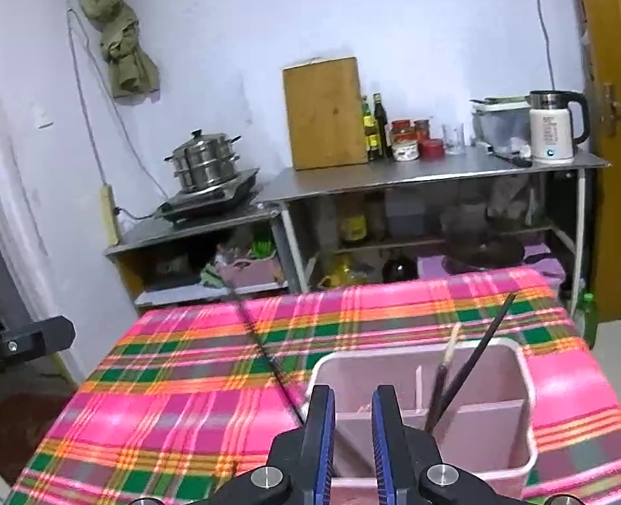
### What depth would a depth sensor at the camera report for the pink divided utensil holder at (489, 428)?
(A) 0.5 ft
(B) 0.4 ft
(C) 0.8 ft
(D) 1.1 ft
(C) 0.8 ft

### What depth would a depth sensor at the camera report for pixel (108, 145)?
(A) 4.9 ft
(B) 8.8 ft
(A) 4.9 ft

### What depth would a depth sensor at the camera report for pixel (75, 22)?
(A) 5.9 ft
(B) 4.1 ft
(B) 4.1 ft

